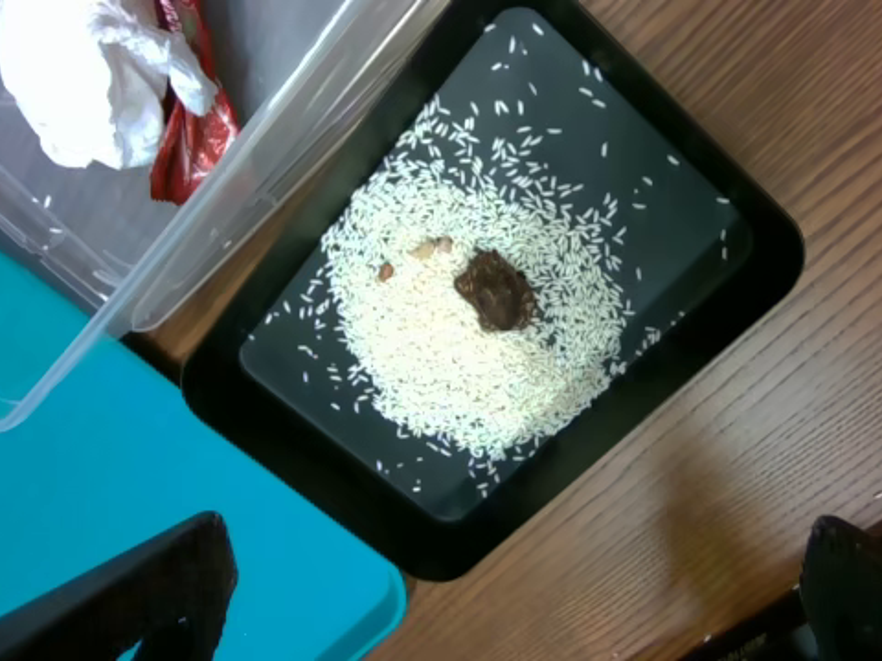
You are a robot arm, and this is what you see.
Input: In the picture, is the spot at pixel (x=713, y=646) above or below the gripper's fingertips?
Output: In the picture, the spot at pixel (x=713, y=646) is below the gripper's fingertips.
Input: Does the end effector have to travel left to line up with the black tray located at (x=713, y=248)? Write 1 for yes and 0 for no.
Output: 0
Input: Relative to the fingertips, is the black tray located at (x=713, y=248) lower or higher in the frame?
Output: In the frame, the black tray located at (x=713, y=248) appears higher than the fingertips.
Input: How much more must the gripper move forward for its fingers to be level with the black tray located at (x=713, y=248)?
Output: Depth-wise, along the approach, the black tray located at (x=713, y=248) lies in front of the fingers by 8.5 in.
